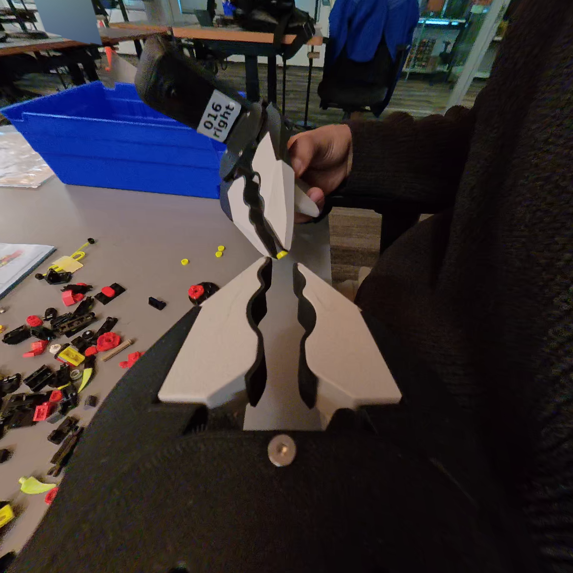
**Relative to the camera, is the surface at (147,121) nearer than the surface at (272,376)? Write 1 for yes and 0 for no.**
0

**Relative to the camera, is the surface at (72,549) nearer than the surface at (116,51)? Write 1 for yes and 0 for no.**
1

**Relative to the camera, is the surface at (170,66) nearer than the surface at (191,303)? Write 1 for yes and 0 for no.**
1

**How far away does the surface at (487,123) sit from the point where this was shot?**
roughly 6.3 inches

**Can you measure the surface at (191,303) to the surface at (170,66)?**
roughly 7.6 inches

**Report the point-to-point distance between the surface at (116,51) and the surface at (72,549).**
roughly 133.8 inches

**How far is the surface at (487,123) away from the surface at (147,121)?**
roughly 22.4 inches

